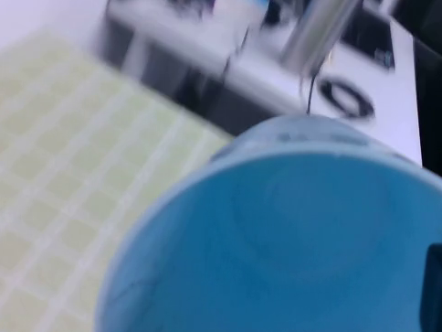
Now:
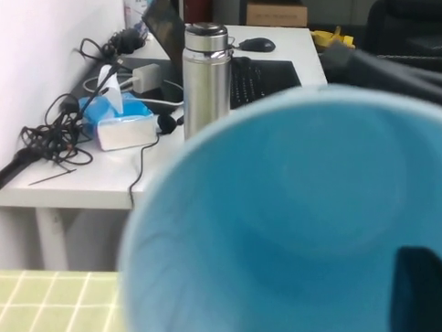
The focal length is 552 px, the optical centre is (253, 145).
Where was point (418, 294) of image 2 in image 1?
on the gripper
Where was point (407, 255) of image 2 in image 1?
on the gripper
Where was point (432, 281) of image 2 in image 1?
on the gripper
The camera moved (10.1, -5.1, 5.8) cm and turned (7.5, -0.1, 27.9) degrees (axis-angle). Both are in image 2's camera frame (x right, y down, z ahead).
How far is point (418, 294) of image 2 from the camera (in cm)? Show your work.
In image 1: it moves with the camera, so can't triangulate
Depth by eye ≈ 9.1 cm
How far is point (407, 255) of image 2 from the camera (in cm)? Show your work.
In image 1: it moves with the camera, so can't triangulate
Depth by eye ≈ 10.6 cm
